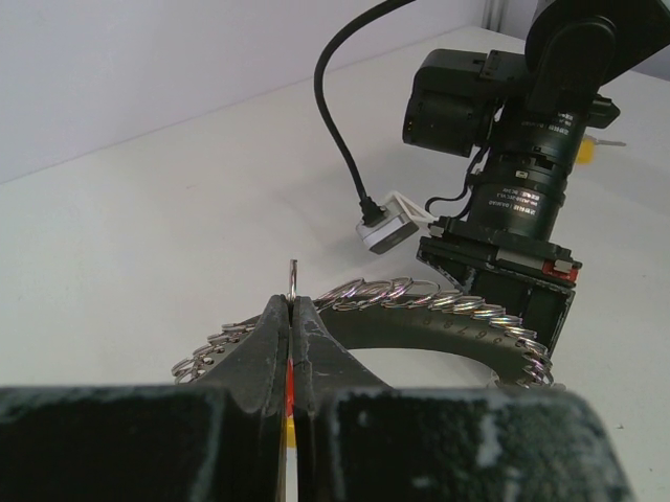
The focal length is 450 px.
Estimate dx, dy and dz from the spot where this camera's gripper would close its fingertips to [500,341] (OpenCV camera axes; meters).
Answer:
(0.072, 0.013, 0.012)

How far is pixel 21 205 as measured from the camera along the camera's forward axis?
52.8 cm

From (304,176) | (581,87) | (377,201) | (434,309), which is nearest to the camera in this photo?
(434,309)

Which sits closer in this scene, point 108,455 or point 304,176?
point 108,455

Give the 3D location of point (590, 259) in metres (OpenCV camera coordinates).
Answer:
(0.229, 0.008, 0.424)

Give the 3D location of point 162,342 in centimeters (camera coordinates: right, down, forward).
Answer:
(-14.6, 7.8, 37.1)

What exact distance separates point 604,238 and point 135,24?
0.595 meters

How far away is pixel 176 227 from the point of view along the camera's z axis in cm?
48.3

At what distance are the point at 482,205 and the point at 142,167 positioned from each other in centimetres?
44.9

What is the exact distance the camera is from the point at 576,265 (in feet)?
0.948

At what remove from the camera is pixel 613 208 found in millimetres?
476

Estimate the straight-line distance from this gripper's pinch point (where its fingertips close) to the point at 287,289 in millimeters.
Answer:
265

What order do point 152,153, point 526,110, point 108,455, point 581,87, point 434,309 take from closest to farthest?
point 108,455 < point 434,309 < point 581,87 < point 526,110 < point 152,153

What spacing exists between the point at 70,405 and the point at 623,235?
0.506 m

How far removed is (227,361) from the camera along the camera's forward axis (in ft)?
0.293

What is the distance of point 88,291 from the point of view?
418 mm

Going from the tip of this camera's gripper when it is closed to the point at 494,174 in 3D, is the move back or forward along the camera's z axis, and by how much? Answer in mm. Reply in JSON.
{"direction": "forward", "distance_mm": 158}

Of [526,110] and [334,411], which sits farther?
[526,110]

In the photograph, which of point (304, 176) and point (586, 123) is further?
point (304, 176)

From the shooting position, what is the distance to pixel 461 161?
552 mm

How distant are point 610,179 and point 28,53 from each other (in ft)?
2.251

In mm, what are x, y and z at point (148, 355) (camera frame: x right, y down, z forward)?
(-156, 87, 362)

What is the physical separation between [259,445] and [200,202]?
497 millimetres

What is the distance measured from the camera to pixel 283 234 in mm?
468

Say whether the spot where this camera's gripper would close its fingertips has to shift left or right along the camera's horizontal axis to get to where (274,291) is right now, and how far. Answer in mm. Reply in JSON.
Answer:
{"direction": "left", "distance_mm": 41}

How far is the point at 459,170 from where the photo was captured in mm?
540

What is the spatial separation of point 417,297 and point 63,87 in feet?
1.952
